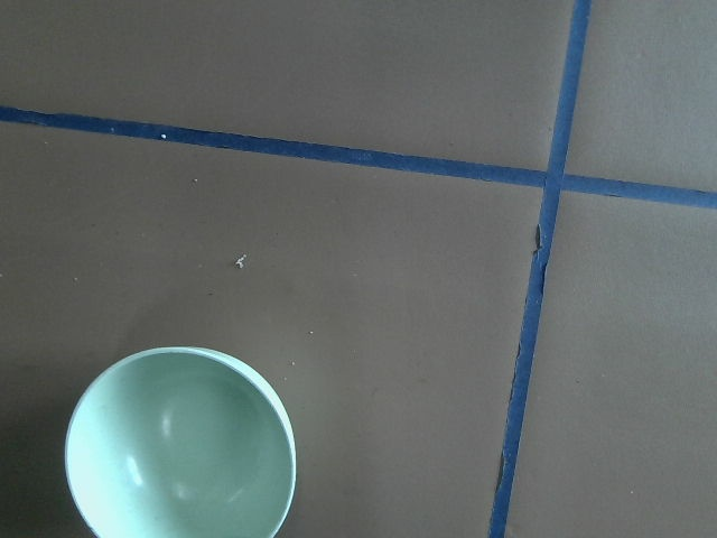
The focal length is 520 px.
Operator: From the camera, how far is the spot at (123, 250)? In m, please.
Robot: 0.348 m.
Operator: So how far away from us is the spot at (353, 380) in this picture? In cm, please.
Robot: 34.5 cm.
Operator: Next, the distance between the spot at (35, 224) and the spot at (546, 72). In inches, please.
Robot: 13.8 in.
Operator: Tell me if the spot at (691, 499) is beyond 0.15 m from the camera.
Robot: Yes.
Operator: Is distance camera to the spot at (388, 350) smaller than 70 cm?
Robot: Yes.
